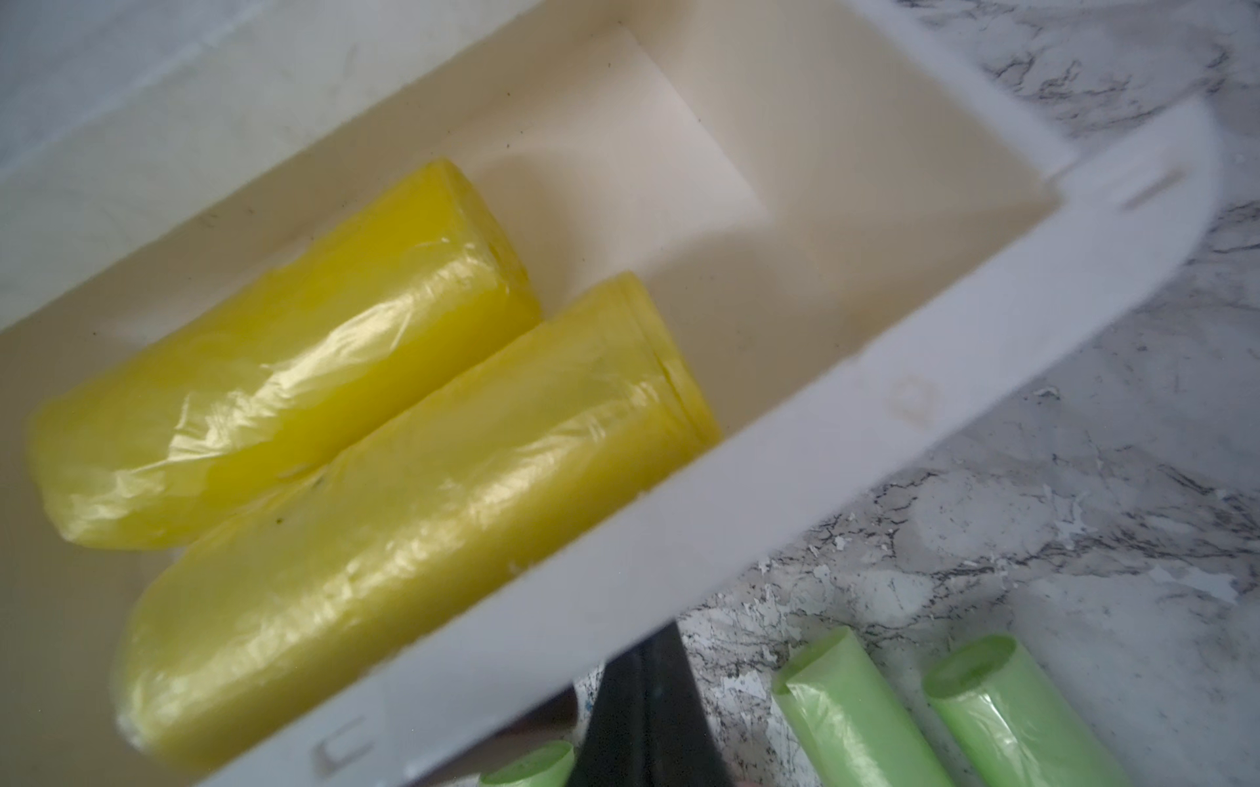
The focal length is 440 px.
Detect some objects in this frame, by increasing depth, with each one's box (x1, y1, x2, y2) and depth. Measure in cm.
- green plastic bag roll: [923, 635, 1131, 787], 18.1 cm
- green plastic bag roll: [772, 627, 952, 787], 19.1 cm

